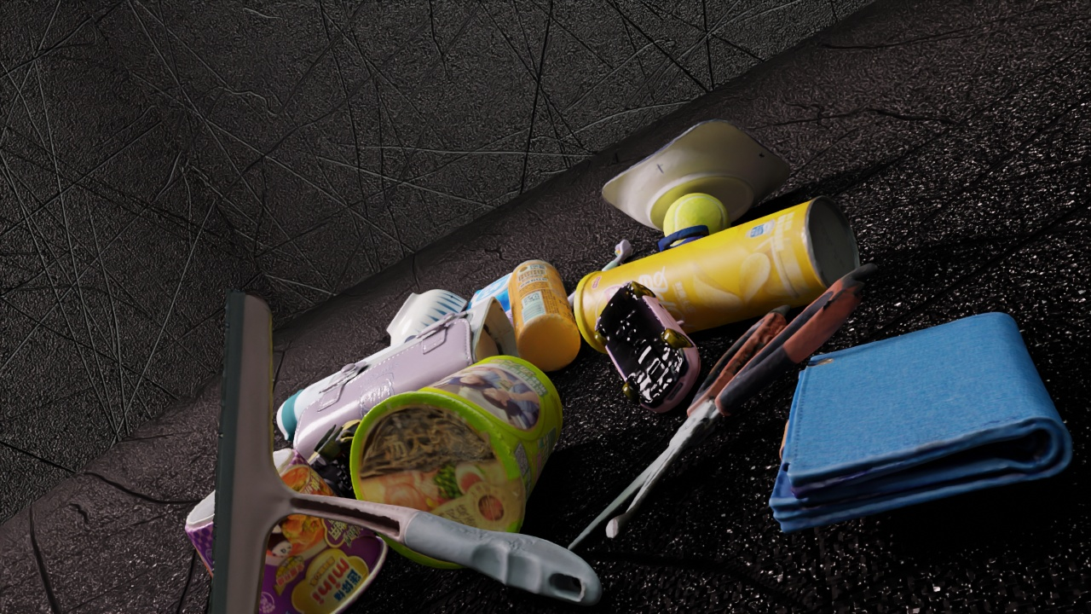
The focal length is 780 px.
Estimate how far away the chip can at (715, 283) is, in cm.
58.9
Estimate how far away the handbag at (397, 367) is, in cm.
73.3
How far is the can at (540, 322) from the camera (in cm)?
76.0
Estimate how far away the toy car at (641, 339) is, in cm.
54.6
